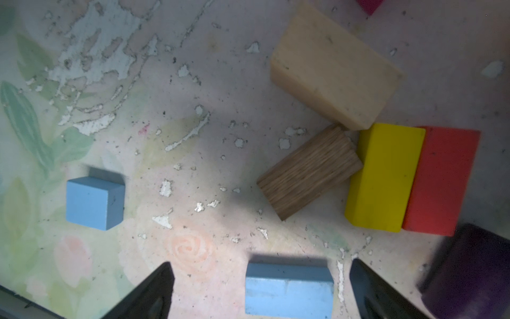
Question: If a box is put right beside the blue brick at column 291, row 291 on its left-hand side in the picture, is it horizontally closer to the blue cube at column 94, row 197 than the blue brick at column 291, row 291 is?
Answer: Yes.

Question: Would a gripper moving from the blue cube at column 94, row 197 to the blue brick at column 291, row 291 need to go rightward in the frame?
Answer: Yes.

